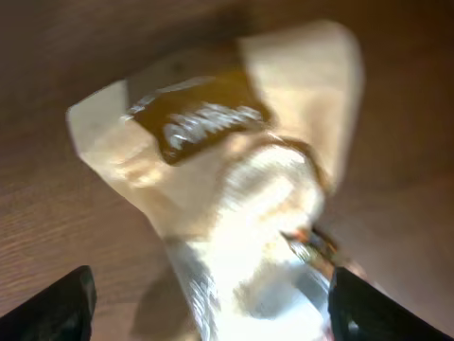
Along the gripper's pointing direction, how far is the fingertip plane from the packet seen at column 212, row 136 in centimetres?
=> 9 centimeters
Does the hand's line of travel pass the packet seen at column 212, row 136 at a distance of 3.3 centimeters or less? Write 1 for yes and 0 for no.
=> 1
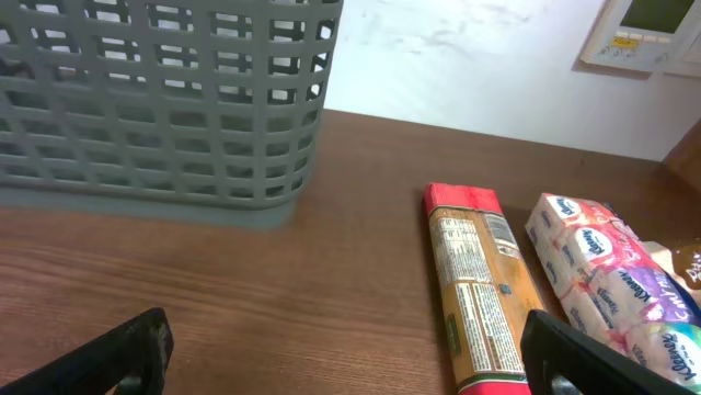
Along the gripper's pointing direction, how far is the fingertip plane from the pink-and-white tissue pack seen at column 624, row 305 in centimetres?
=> 14 centimeters
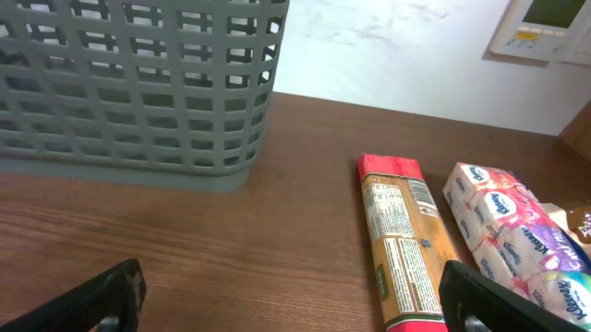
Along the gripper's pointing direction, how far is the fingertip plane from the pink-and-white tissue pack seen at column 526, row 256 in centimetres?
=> 14 centimeters
